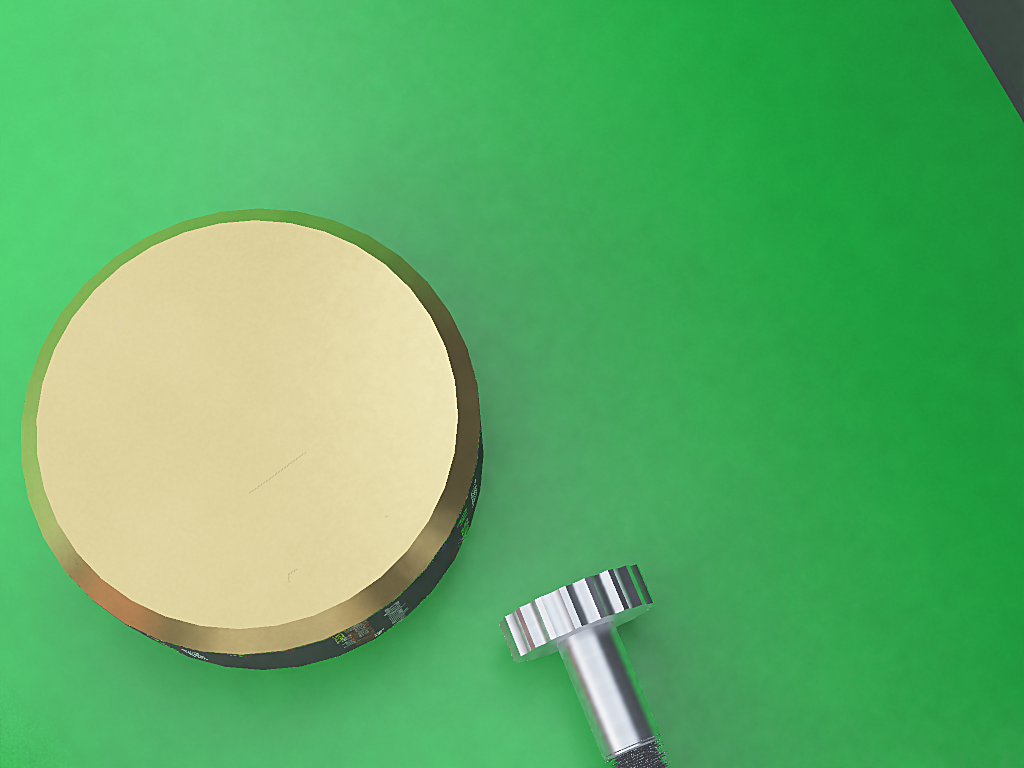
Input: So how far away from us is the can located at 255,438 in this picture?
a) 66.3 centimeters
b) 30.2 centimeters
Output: b) 30.2 centimeters
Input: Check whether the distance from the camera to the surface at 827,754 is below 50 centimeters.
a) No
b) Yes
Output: b) Yes
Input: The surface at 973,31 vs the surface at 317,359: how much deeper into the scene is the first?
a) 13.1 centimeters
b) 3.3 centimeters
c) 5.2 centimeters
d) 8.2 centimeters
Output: c) 5.2 centimeters
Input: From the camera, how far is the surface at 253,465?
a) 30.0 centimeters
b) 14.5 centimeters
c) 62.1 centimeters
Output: a) 30.0 centimeters
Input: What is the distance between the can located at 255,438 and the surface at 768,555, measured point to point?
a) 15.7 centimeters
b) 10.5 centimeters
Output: b) 10.5 centimeters
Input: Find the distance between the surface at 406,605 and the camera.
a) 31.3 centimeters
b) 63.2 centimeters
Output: a) 31.3 centimeters
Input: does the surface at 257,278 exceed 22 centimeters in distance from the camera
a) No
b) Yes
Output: b) Yes
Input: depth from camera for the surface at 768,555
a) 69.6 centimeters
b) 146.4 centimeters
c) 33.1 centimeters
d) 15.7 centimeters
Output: c) 33.1 centimeters
